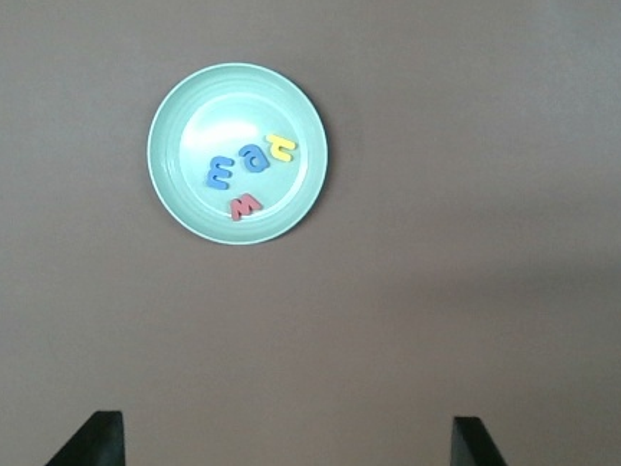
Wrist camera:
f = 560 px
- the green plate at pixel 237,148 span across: 19.9 cm
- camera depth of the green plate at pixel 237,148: 63.6 cm
